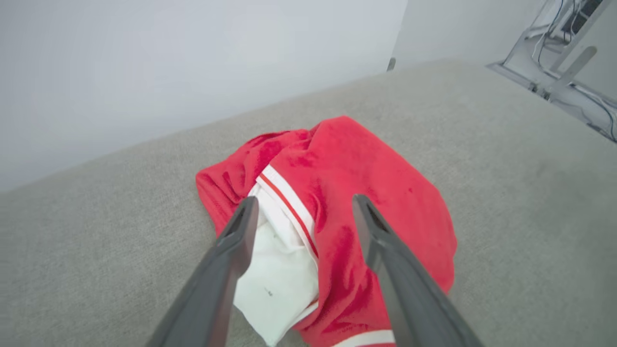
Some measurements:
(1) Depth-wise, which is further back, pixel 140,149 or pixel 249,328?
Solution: Pixel 140,149.
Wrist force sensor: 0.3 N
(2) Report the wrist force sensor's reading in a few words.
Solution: 0.3 N
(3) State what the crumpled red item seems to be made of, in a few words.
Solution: Soft fabric
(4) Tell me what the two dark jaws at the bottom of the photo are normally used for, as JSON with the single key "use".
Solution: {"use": "gripping and picking up objects"}
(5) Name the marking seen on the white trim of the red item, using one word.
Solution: Stripe
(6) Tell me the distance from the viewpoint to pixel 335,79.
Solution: 62.3 centimetres.
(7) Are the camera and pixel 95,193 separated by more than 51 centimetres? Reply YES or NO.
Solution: NO.
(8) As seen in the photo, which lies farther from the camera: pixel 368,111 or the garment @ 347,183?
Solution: Pixel 368,111.
